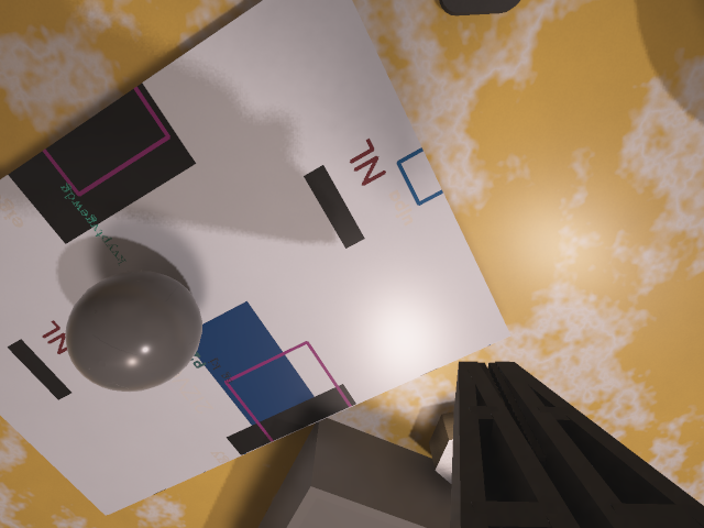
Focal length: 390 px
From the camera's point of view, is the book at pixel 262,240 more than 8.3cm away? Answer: Yes.
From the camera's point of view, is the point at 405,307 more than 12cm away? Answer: Yes.
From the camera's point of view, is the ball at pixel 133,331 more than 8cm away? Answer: Yes.
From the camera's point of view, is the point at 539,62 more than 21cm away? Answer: No.
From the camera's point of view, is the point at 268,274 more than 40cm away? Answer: No.
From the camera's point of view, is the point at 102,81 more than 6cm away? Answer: Yes.
